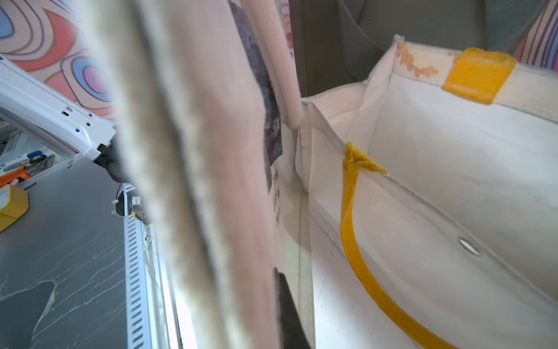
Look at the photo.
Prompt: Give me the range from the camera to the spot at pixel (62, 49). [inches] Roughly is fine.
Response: Maybe 19 inches.

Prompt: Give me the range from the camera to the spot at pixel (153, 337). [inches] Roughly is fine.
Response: Maybe 12 inches.

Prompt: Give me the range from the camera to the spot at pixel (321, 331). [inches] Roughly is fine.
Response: Maybe 11 inches.

